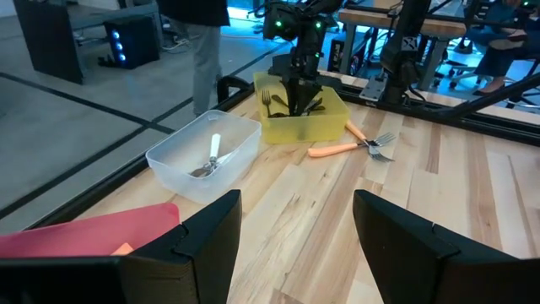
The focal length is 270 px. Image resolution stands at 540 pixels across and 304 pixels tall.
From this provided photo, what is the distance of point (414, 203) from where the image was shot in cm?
45.4

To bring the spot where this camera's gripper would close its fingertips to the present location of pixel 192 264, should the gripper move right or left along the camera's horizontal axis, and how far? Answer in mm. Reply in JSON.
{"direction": "left", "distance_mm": 28}

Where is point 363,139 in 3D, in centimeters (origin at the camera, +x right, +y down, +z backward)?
(19.6, -3.2, -59.2)

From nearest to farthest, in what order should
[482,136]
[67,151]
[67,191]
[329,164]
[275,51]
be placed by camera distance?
[329,164] < [482,136] < [67,191] < [67,151] < [275,51]

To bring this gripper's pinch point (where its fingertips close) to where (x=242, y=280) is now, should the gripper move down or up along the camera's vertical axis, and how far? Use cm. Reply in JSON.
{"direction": "down", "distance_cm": 14.0}

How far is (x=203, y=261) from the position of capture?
6.5 cm

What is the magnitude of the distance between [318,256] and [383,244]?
31.3cm

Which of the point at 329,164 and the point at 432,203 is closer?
the point at 432,203

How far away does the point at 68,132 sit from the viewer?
2067mm

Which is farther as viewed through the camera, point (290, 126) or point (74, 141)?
point (74, 141)

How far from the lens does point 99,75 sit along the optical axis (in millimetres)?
2917

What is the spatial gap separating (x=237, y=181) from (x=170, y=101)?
221.0 centimetres

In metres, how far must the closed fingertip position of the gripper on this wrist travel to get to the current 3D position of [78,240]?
0.35

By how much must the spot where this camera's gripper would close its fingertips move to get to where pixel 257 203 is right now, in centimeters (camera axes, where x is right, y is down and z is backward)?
(-3.5, 6.1, -33.7)

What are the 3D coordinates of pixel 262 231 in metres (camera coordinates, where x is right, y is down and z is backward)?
(-0.015, 0.114, -0.404)

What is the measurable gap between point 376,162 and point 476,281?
51.7cm

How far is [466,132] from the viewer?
639 millimetres

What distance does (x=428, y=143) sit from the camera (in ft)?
1.95

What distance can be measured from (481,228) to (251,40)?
157.15 inches

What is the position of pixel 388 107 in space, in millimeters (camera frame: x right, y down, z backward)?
(300, -122, -706)

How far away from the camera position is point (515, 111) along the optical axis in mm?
711

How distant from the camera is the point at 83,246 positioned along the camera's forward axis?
33.9 cm

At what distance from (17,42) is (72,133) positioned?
9.432 ft

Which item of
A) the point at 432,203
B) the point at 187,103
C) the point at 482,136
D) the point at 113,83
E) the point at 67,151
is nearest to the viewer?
the point at 432,203

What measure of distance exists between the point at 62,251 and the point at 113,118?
2.20 m

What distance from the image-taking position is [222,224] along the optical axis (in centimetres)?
7.8

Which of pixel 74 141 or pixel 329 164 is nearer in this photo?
pixel 329 164
